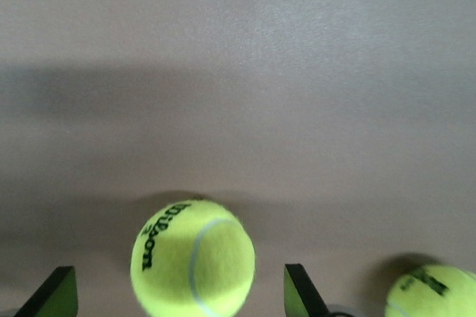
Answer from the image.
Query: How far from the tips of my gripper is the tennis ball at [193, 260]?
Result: Around 10 millimetres.
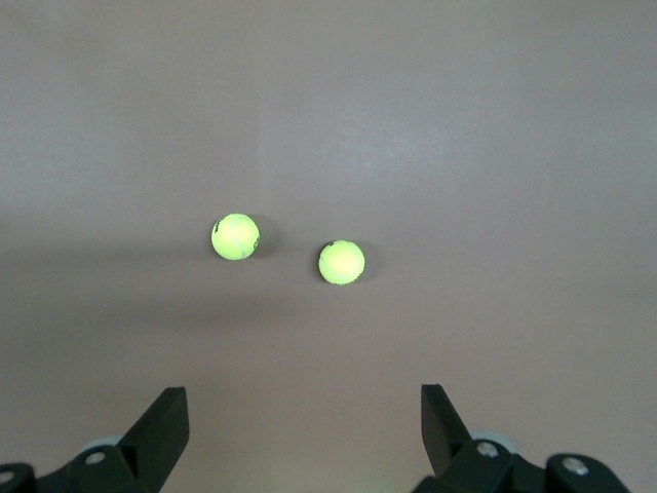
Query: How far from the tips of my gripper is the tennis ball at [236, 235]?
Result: Around 410 millimetres.
